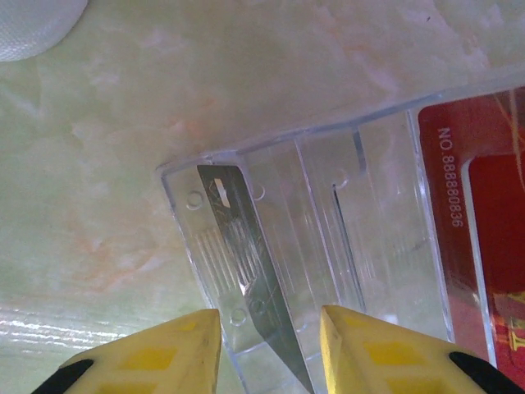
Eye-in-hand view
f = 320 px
Please say distance from gripper finger tip until the tilted grey card at pixel (x=246, y=254). -> 6.1 centimetres
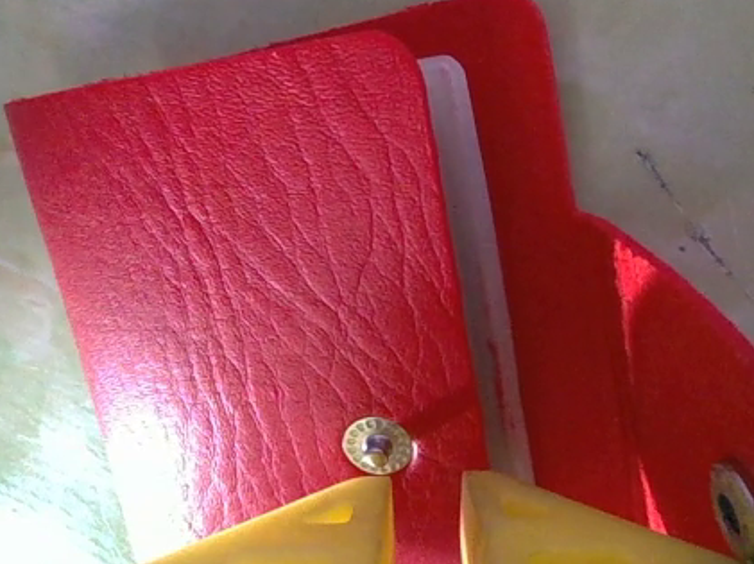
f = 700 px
Please say distance from gripper finger tip until the card holder at pixel (x=249, y=271). -> 4.0 centimetres
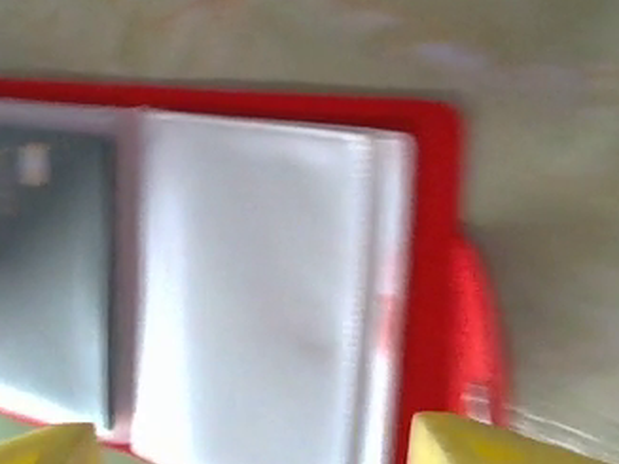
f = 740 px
Please say distance from gripper finger tip until the card holder at pixel (x=199, y=298). -> 9.9 centimetres
